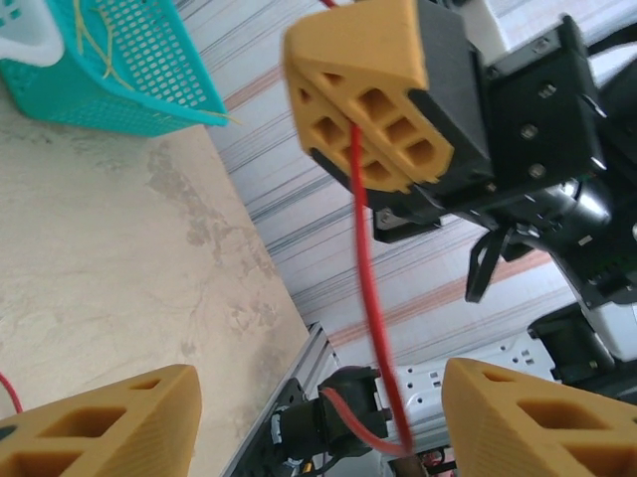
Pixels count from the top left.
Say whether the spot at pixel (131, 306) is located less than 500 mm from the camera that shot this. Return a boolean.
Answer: True
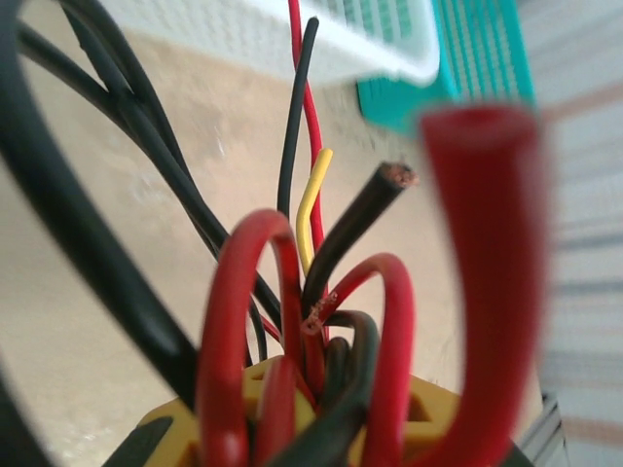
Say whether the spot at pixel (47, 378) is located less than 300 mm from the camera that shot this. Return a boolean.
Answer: True
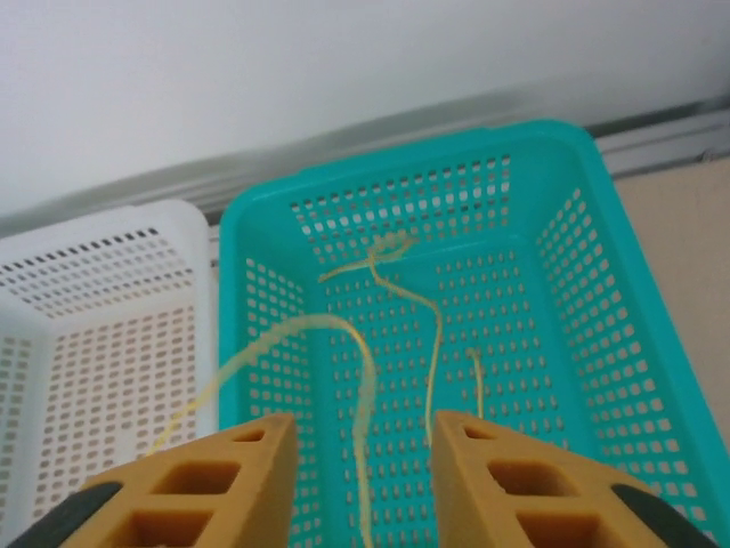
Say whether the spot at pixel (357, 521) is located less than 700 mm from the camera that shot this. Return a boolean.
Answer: True
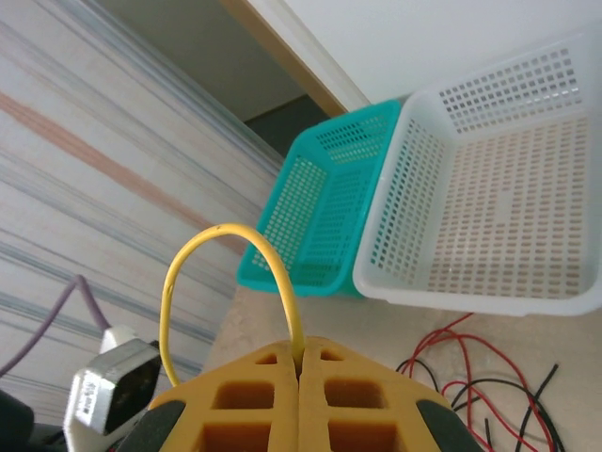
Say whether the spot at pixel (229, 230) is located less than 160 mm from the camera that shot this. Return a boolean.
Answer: True
